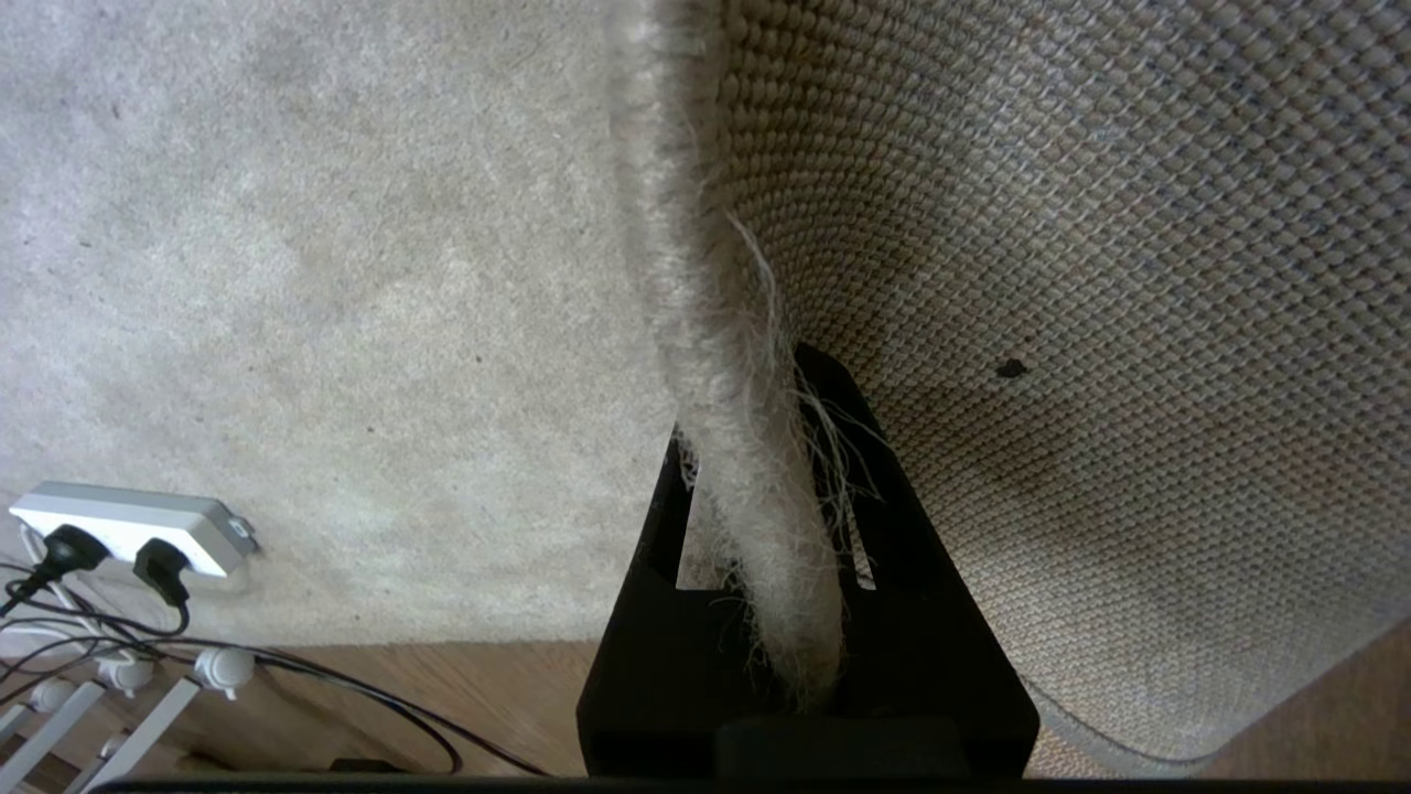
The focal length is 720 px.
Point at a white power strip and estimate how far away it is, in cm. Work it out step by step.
Pixel: (125, 516)
Edges: (126, 560), (138, 490)
Apparent span = √((138 - 126)² + (560 - 490)²) = 71 px
Actual span ≈ 5.7 cm
Depth = focal length × actual span / apparent span = 720 × 5.7 / 71 = 57.8 cm
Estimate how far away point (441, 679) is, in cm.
66.9
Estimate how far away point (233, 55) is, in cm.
27.5
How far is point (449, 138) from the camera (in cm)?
27.7
